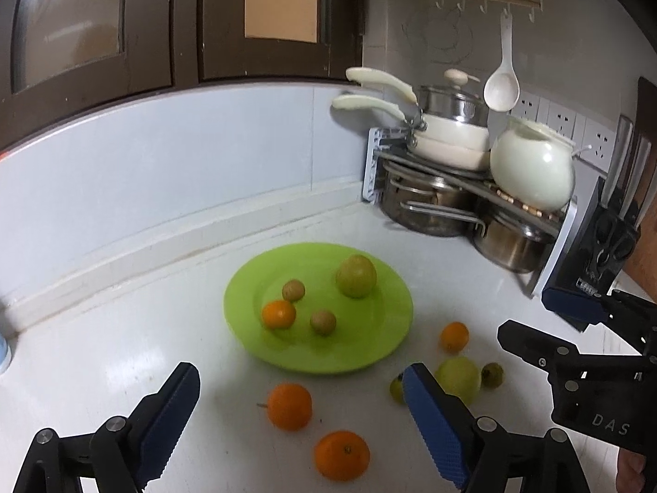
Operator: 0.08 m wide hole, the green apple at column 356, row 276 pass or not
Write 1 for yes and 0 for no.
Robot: 1
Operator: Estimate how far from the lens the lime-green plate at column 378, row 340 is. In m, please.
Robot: 0.288
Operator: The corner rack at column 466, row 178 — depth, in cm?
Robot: 39.9
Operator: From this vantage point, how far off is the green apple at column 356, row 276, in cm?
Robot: 33.1
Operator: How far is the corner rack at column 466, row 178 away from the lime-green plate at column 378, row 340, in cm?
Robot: 33.3
